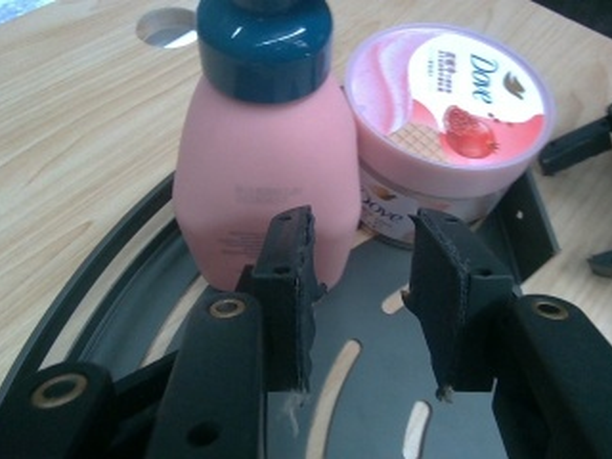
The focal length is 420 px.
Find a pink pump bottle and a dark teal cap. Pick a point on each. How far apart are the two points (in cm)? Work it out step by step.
Pink pump bottle: at (266, 150), depth ≈ 12.4 cm
Dark teal cap: at (264, 37), depth ≈ 10.4 cm
Gap across the image ≈ 2.5 cm
Depth gap = 12.4 − 10.4 = 2.0 cm
Total distance = √(gap across the image² + depth gap²) = √(2.5² + 2.0²) = 3.2 cm
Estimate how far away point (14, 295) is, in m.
0.198
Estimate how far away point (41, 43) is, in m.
0.291
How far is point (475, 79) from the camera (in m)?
0.193
